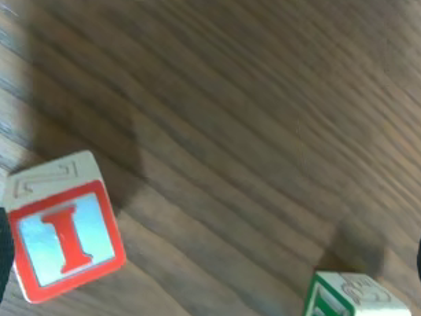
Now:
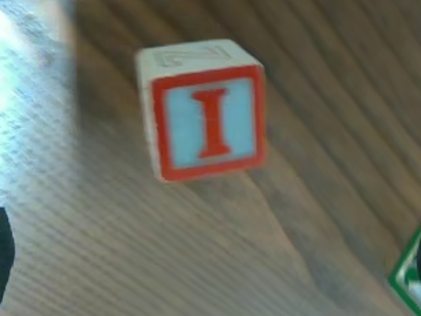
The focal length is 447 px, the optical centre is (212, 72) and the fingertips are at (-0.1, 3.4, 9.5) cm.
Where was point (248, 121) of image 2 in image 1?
[103, 230]
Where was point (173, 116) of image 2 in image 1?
[30, 242]
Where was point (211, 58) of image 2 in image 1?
[59, 179]
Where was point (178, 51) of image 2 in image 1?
[36, 174]
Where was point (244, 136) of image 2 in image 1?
[101, 244]
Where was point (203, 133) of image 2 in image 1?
[61, 251]
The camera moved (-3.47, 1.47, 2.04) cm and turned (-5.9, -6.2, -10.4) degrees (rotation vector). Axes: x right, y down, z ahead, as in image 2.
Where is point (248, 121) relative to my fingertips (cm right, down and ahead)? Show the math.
Same point in image 1: (103, 230)
Lens distortion: small
Corrected for the turn = (103, 230) rotated by (5.9, 6.2, 10.4) degrees = (134, 161)
Shift in x = 134 - 248 = -114 px
Pixels from centre = 134 - 212 = -78 px
Depth = (focal length * move right - pixels from centre * move ahead) / shift = (447 * (-3.47) - (-78) * 2.04) / (-114) = (-1551.09 - (-159.12)) / (-114) = -1391.97 / (-114) = 12.2 cm
Right of the camera = (x - centre x) * depth / focal length = (248 - 212) * 12.2 / 447 = 1.0 cm
Down from the camera = (y - centre y) * depth / focal length = (121 - 72) * 12.2 / 447 = 1.3 cm
From the fingertips = (right, down, depth) - fingertips = (1.0, 1.3, 12.2) - (-0.1, 3.4, 9.5) = (1.1, -2.1, 2.7) cm
If I closed now, would that point be between the fingertips? no
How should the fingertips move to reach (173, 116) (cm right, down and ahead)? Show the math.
Same point in image 1: (30, 242)
Lens distortion: small
Corrected for the turn = (30, 242) rotated by (5.9, 6.2, 10.4) degrees = (67, 157)
Shift in x = 67 - 173 = -106 px
Pixels from centre = 67 - 212 = -145 px
Depth = (focal length * move right - pixels from centre * move ahead) / shift = (447 * (-3.47) - (-145) * 2.04) / (-106) = (-1551.09 - (-295.8)) / (-106) = -1255.29 / (-106) = 11.8 cm
Right of the camera = (x - centre x) * depth / focal length = (173 - 212) * 11.8 / 447 = -1.0 cm
Down from the camera = (y - centre y) * depth / focal length = (116 - 72) * 11.8 / 447 = 1.2 cm
From the fingertips = (right, down, depth) - fingertips = (-1.0, 1.2, 11.8) - (-0.1, 3.4, 9.5) = (-0.9, -2.2, 2.3) cm
If I closed now, would that point be between the fingertips? no
